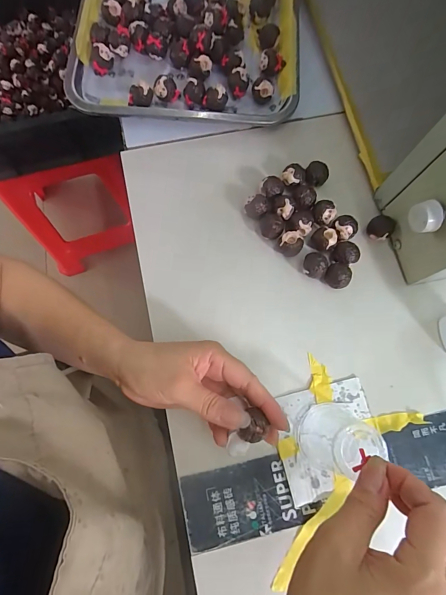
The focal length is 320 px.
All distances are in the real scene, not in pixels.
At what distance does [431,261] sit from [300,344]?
0.142 m

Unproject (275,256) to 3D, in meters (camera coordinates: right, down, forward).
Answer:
(0.056, -0.043, 0.337)

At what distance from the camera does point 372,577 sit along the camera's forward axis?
6.34 inches

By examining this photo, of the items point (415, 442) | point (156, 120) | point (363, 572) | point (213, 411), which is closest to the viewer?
point (363, 572)

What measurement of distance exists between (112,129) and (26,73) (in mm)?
275

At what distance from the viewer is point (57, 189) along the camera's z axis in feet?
4.107

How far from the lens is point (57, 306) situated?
0.300 metres

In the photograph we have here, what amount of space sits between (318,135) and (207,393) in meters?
0.319

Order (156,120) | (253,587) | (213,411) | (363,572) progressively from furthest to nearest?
(156,120), (253,587), (213,411), (363,572)

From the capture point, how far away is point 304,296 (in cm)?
32.7

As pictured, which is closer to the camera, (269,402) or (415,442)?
(269,402)

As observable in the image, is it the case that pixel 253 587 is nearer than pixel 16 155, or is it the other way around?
pixel 253 587

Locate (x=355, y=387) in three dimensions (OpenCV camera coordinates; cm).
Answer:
(12.6, 8.5, 30.3)

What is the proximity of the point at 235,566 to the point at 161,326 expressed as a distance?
0.214 meters

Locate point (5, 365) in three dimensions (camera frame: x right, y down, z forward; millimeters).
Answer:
(-145, 45, 213)

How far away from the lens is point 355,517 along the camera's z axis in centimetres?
19.0

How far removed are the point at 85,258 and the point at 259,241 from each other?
2.896ft

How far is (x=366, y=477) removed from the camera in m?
0.206

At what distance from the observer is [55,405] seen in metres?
0.226

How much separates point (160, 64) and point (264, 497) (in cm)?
48.6

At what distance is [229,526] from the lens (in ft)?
0.893

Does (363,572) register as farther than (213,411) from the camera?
No

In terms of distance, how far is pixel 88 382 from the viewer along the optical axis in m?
0.311
